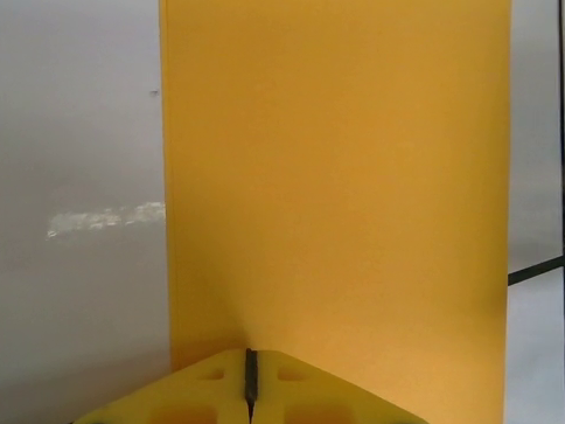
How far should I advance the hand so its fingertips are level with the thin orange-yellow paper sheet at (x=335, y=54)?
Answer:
Looks like 4.3 centimetres.
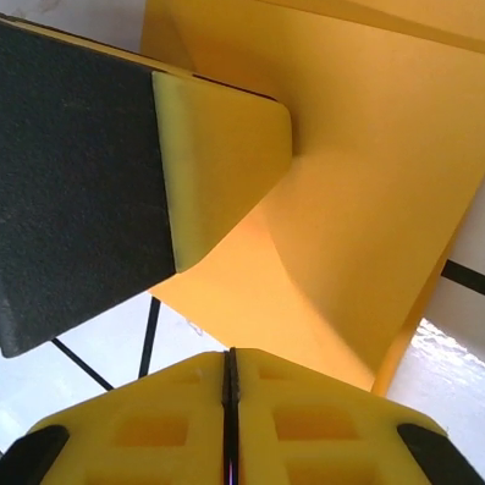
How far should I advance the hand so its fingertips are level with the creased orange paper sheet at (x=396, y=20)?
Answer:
Looks like 3.3 centimetres.
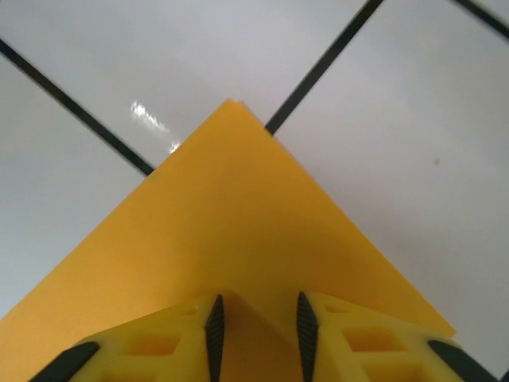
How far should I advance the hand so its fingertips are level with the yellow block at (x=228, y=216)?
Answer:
Looks like 1.6 centimetres.
